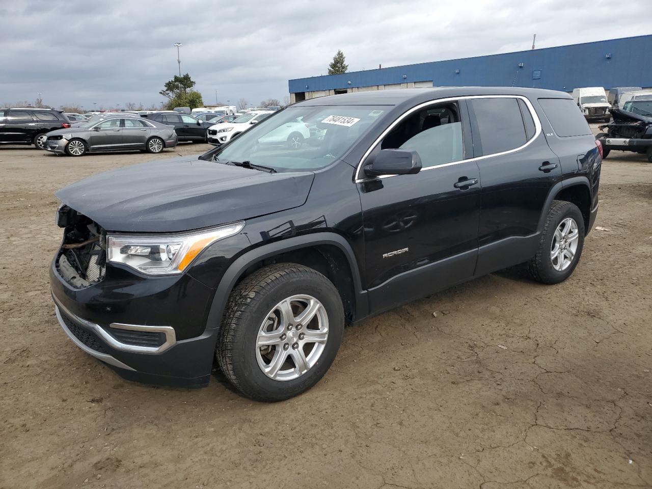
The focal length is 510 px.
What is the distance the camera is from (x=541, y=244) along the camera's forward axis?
14.8 feet

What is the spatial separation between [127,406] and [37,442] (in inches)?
18.8

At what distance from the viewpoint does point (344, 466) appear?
2494 mm

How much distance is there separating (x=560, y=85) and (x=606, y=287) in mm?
42128

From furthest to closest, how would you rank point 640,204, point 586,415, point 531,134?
point 640,204 → point 531,134 → point 586,415

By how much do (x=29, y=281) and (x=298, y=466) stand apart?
3.76m

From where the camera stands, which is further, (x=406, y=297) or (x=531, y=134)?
(x=531, y=134)

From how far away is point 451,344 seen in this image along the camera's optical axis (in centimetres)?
375

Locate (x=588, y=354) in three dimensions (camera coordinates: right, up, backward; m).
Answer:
(1.83, -0.77, -3.58)

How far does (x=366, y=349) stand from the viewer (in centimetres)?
369

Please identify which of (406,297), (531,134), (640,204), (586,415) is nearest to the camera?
(586,415)

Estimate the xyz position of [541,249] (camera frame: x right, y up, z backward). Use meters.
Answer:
(1.91, -0.04, -4.55)

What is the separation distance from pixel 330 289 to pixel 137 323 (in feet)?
3.59

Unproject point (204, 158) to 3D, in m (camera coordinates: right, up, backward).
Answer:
(-1.00, 0.71, -4.22)

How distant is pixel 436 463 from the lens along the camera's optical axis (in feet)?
8.24

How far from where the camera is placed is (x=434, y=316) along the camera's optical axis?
4.23 m

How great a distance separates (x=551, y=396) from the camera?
3.07m

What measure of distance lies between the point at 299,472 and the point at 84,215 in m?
1.85

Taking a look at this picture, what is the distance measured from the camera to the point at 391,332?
3939mm

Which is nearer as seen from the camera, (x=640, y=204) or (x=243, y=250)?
(x=243, y=250)

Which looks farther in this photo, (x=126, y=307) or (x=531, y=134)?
(x=531, y=134)

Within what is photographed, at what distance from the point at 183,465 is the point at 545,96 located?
427 centimetres

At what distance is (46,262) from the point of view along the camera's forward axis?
557 centimetres
